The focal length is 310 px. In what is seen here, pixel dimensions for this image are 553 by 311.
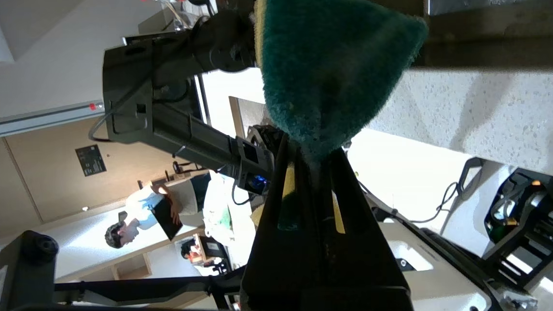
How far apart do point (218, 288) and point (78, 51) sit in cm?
162.2

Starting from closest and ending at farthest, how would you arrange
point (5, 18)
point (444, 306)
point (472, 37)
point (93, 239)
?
point (444, 306), point (472, 37), point (5, 18), point (93, 239)

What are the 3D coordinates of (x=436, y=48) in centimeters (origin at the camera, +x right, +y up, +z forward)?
(29.5, 19.7, 56.4)

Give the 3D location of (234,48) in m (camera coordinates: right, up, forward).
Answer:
(-0.052, 0.133, 0.382)

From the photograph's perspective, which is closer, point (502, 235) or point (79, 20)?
point (502, 235)

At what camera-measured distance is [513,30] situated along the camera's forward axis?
46.0 centimetres

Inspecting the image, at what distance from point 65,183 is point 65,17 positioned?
6.815 feet

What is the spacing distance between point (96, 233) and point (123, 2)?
2.464 m

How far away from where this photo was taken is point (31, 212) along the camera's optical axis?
116.38 inches

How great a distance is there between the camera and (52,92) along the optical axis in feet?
4.998

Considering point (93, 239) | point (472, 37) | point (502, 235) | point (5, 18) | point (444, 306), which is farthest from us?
point (93, 239)

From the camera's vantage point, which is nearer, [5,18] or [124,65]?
[124,65]

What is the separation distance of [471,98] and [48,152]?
341.9 cm

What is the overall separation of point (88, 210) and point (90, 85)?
208.7cm

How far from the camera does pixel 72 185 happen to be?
9.945ft

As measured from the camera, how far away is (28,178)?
2854 mm

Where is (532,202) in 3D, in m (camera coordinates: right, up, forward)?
(0.760, -0.140, 0.906)

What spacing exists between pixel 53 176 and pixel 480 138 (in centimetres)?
349.2

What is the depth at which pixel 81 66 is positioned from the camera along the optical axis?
1.538 meters

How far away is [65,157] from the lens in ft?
9.610

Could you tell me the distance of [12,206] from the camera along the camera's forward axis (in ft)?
9.420

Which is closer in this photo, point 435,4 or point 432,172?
point 435,4

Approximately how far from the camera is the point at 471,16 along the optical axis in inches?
20.19
